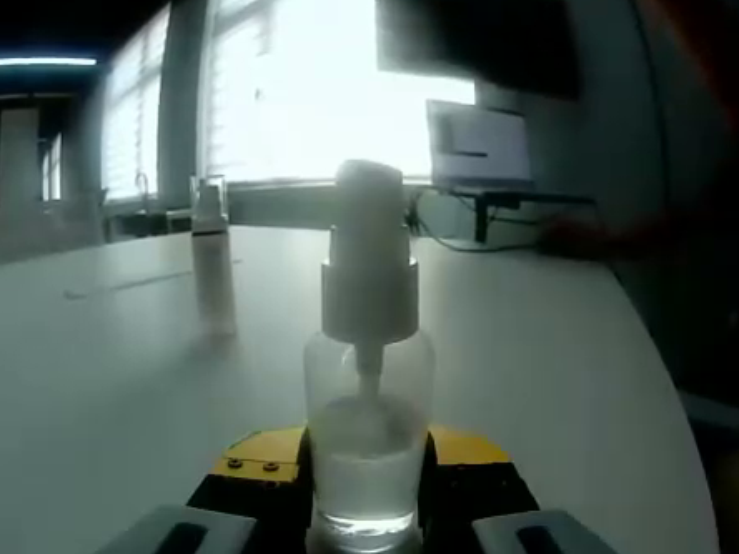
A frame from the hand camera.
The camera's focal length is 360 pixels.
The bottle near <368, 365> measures three centimetres across.
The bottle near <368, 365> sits seven centimetres from the camera.
